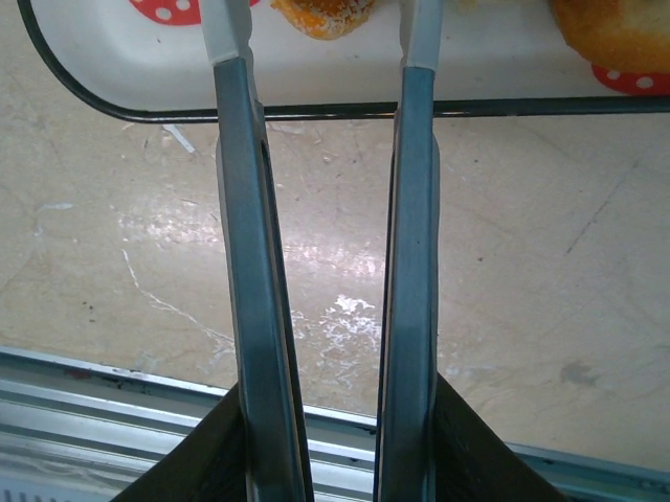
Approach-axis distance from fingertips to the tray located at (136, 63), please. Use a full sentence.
The fingertips would draw even with the tray located at (136, 63) after a forward move of 121 mm.

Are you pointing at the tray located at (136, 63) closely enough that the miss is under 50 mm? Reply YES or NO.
NO

